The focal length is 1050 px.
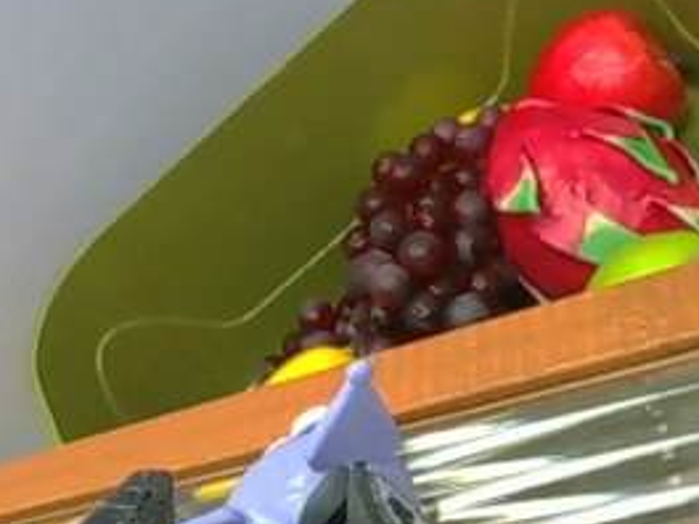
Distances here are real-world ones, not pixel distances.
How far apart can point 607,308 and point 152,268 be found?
0.40 m

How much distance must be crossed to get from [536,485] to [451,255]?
0.29 metres

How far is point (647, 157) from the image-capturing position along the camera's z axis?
48.0 cm

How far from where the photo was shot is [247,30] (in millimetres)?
657

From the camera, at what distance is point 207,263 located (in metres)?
0.58

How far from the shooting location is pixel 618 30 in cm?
54.3

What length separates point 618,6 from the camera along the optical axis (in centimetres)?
56.8

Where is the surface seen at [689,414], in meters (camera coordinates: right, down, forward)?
(0.060, 0.027, 0.187)

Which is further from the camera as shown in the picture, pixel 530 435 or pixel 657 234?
pixel 657 234

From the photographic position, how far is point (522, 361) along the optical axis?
0.673 feet

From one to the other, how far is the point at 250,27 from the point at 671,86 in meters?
0.26

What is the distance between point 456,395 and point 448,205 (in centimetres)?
30.7

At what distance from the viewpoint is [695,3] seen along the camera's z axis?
530mm

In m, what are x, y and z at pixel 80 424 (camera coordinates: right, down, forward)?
(-0.133, 0.080, 0.503)

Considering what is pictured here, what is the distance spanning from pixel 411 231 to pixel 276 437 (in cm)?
26.7

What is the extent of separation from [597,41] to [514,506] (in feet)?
1.28

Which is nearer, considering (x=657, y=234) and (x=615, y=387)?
(x=615, y=387)

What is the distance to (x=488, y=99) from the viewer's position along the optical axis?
0.61 m

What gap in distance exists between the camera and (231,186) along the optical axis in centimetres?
57.0

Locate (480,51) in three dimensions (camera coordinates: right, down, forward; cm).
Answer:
(7.1, -11.5, 59.5)

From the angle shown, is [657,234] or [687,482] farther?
[657,234]
